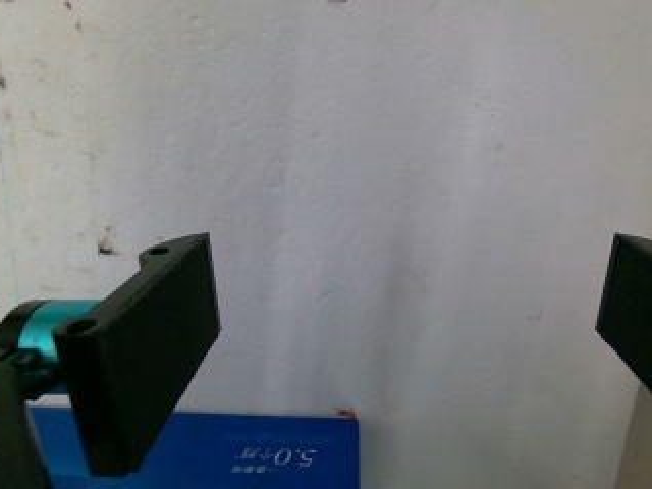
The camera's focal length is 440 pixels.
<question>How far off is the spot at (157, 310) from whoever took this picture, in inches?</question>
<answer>3.2 in</answer>
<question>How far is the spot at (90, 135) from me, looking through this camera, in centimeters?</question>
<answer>19.6 cm</answer>
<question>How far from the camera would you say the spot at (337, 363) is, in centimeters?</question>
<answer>21.5 cm</answer>
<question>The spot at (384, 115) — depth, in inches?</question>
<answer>7.3 in</answer>
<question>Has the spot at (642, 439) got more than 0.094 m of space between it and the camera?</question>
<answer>Yes</answer>
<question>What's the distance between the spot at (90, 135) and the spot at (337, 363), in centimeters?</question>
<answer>14.8 cm</answer>
